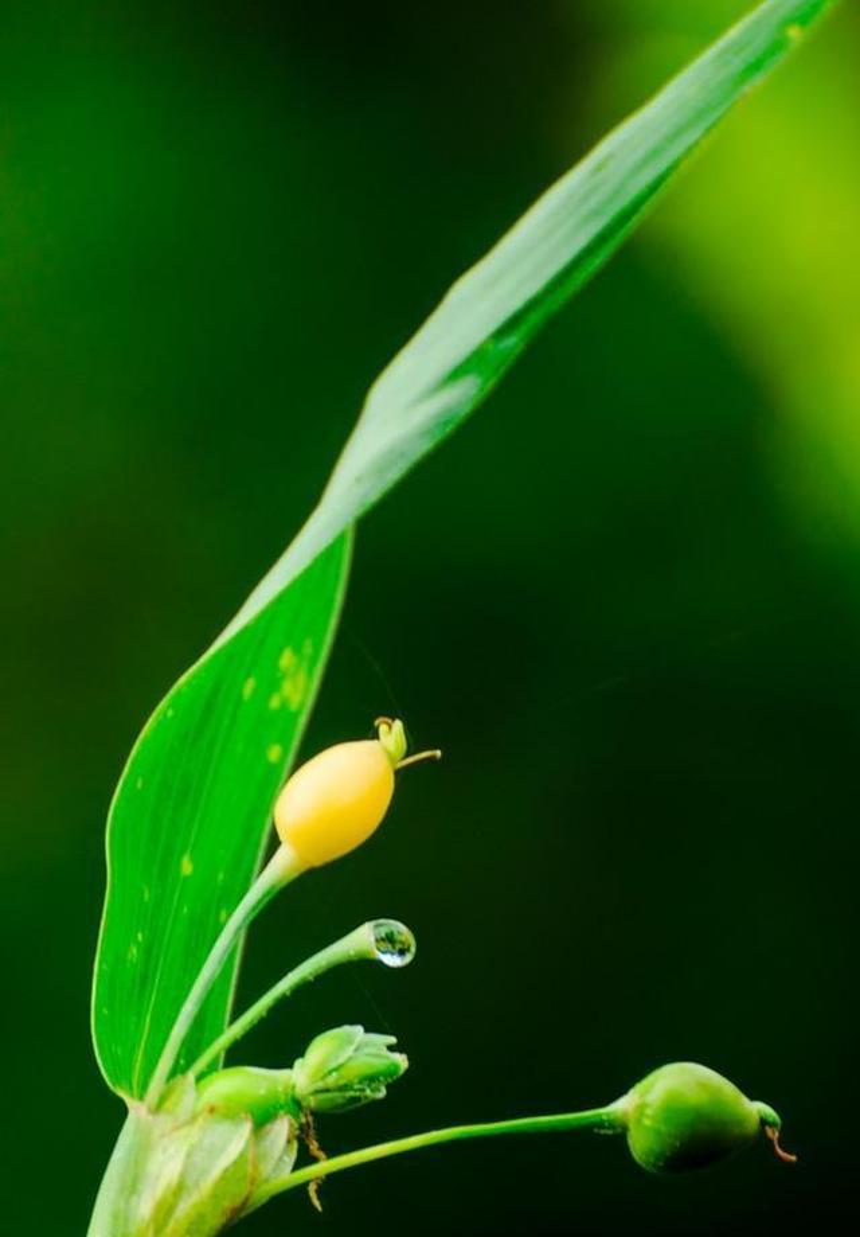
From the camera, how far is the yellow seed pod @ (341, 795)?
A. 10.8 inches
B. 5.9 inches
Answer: B
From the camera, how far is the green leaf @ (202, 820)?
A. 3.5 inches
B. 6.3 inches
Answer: B
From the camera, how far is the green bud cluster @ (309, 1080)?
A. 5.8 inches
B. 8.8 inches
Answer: A
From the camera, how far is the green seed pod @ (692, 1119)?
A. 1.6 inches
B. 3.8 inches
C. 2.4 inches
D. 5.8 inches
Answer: D
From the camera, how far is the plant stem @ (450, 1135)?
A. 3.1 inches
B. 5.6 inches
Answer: B
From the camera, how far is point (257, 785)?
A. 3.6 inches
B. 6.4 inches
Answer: B
